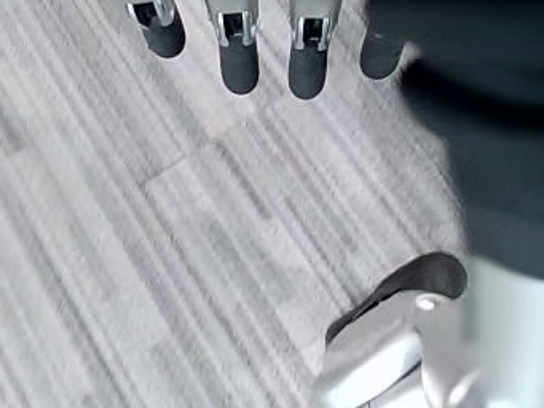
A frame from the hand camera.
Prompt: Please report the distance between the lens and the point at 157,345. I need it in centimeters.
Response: 57.9

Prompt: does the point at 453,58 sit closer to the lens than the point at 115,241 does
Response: Yes.

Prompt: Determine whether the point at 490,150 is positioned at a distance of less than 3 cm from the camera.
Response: No.

